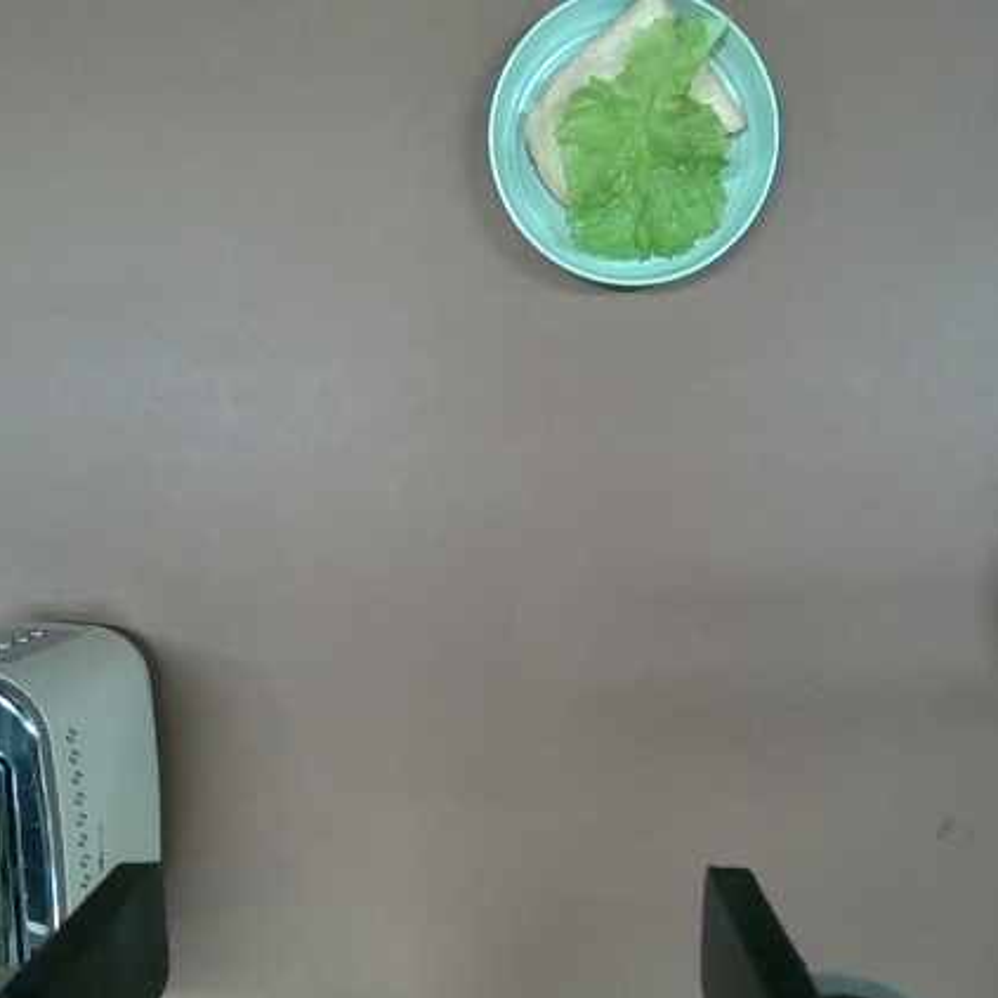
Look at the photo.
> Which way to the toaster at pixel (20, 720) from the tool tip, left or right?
Left, as far as I can tell.
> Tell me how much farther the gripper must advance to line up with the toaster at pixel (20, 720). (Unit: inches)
Still 13.7 in.
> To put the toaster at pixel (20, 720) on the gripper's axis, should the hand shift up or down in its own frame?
The gripper should go down.
